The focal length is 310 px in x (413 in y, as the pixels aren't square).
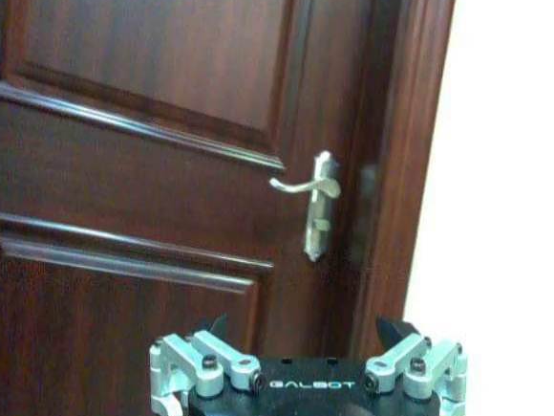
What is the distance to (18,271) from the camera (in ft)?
1.607

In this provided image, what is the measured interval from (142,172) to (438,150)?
1.594 feet

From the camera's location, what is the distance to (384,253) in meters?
0.503

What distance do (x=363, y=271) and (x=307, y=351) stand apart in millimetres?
172

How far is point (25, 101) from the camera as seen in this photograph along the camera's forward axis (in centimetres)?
47.8

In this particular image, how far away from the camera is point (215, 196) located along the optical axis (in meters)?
0.544

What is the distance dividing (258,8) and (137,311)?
43.6cm

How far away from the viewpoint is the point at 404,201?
49.9 cm

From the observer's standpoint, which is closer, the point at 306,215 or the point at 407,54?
the point at 407,54

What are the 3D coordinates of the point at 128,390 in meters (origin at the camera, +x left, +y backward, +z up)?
(0.252, -0.532, -0.233)

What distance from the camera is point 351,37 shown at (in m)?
0.577

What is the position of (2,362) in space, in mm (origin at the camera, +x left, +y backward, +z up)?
(425, -494, -180)

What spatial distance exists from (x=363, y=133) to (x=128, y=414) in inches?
21.70

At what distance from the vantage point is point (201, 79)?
0.530 m

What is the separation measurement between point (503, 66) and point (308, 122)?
337 millimetres

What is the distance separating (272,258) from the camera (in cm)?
57.2

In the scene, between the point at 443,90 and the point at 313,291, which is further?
the point at 313,291

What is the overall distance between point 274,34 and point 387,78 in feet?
0.663

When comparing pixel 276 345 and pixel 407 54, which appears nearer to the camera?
pixel 407 54

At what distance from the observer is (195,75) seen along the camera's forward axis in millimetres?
528

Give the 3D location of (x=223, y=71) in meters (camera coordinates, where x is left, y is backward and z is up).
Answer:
(0.091, -0.537, 0.174)
